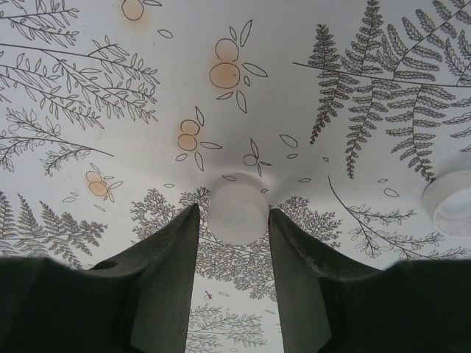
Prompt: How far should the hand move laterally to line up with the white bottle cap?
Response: 0.002 m to the right

